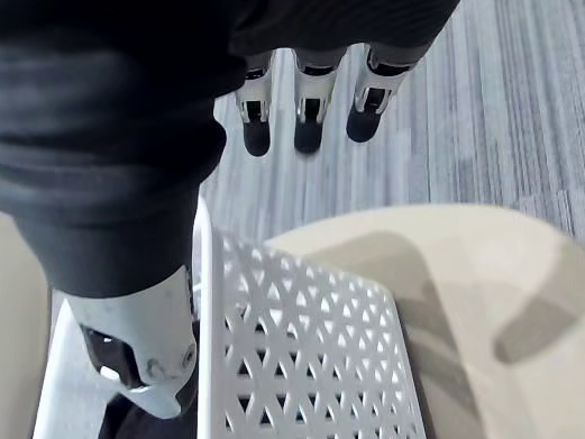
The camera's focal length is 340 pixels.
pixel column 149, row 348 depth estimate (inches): 2.7
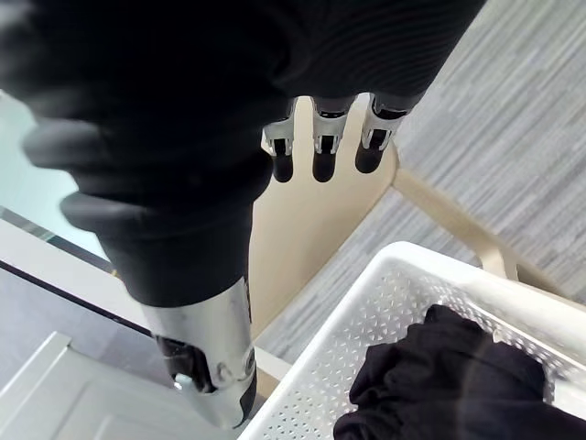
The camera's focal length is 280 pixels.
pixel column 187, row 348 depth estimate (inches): 3.6
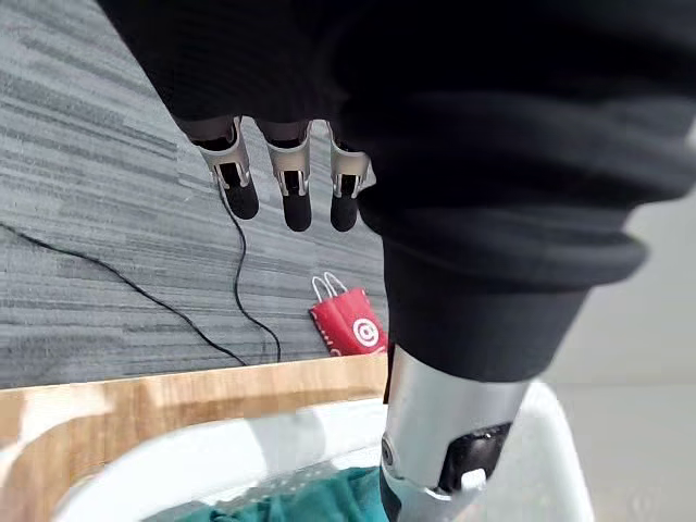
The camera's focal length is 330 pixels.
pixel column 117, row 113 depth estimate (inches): 27.8
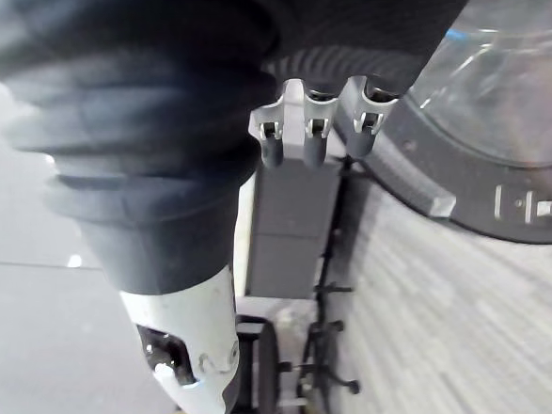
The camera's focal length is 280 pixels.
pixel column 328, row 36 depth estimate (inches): 2.4
